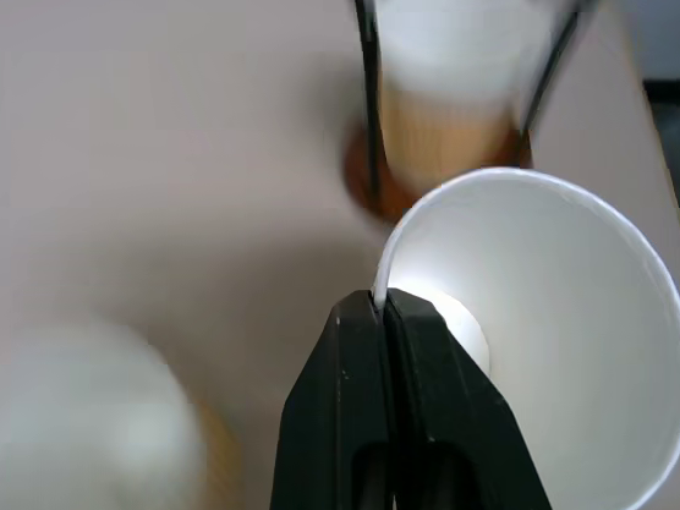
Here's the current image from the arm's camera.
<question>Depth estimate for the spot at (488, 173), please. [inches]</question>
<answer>About 4 in.</answer>
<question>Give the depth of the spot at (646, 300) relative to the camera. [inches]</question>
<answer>About 4 in.</answer>
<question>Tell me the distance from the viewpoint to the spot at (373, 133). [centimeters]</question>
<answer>About 25 cm.</answer>
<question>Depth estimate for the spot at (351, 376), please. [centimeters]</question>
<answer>About 7 cm.</answer>
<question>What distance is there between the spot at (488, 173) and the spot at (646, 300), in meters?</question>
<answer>About 0.04 m.</answer>
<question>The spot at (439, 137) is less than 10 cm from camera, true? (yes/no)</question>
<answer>No.</answer>
